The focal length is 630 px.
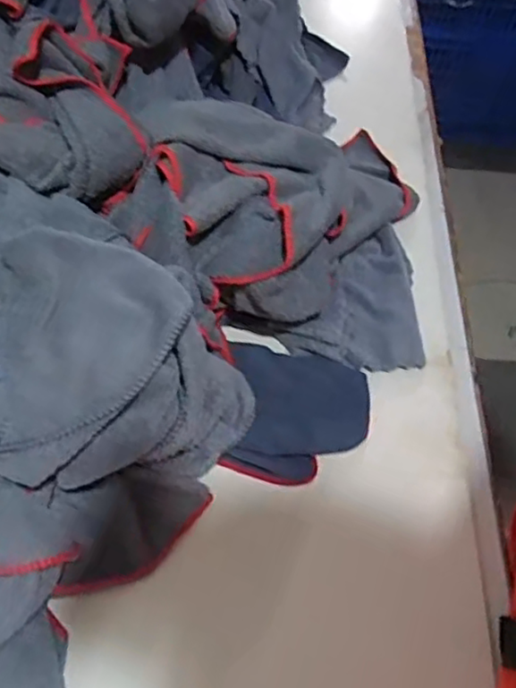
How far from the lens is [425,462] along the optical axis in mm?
559

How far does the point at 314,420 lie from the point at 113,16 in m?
0.409

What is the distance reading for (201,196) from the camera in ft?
1.736

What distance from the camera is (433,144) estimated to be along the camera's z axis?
0.739 meters

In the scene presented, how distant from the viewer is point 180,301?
46.1 centimetres

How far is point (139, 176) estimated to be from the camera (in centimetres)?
53.2

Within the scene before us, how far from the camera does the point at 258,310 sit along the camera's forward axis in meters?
0.557

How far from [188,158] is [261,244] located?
103 mm

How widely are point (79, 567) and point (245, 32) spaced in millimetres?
574

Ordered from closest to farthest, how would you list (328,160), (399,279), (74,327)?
(74,327)
(328,160)
(399,279)

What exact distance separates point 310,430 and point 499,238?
1.175 meters

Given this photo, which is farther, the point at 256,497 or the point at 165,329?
the point at 256,497

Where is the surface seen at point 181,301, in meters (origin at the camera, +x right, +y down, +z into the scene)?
(-0.057, -0.033, 0.461)

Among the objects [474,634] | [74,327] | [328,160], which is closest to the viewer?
[74,327]

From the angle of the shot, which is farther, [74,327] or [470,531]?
[470,531]

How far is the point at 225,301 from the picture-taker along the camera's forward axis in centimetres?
57.8

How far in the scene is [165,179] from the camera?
526 millimetres

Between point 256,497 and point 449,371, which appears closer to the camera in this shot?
point 256,497

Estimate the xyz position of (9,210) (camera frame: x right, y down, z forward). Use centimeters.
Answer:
(-19.6, -10.6, 48.1)

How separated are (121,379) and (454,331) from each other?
0.342 metres

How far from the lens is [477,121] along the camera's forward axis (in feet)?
5.360

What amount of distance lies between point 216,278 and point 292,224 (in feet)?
0.259

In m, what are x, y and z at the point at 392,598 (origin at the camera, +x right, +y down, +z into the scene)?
(0.100, 0.186, 0.510)
